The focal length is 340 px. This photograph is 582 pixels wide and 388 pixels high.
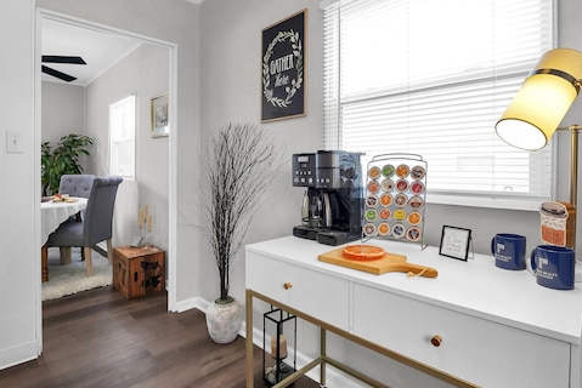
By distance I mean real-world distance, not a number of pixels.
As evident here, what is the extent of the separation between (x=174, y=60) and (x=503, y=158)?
2.58 m

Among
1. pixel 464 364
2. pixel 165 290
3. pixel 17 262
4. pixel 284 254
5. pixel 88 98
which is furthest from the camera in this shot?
pixel 88 98

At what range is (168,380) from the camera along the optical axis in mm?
1990

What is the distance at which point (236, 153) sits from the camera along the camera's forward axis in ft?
8.38

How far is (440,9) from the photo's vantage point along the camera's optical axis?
1.42 metres

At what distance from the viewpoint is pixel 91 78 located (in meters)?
5.63

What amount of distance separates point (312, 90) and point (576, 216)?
1384 millimetres

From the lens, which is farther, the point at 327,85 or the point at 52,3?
the point at 52,3

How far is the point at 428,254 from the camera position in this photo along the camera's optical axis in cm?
133

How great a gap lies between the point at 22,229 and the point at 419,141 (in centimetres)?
238

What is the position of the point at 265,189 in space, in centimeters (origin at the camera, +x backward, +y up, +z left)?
(-232, 3, 17)

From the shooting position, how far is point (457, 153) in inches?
55.0

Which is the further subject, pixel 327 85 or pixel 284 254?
pixel 327 85

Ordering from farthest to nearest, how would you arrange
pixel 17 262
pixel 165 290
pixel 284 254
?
pixel 165 290
pixel 17 262
pixel 284 254

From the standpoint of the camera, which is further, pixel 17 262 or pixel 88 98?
pixel 88 98

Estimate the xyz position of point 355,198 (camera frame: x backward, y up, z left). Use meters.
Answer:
(-1.60, -0.02, -0.31)

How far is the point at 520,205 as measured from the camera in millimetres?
1204

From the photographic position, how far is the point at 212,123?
2838 mm

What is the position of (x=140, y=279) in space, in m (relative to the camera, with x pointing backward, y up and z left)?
(-3.24, -0.79, 1.39)

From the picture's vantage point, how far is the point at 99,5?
2438mm

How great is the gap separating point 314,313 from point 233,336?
1382mm

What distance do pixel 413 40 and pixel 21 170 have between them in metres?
2.37

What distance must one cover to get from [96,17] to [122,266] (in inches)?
85.1
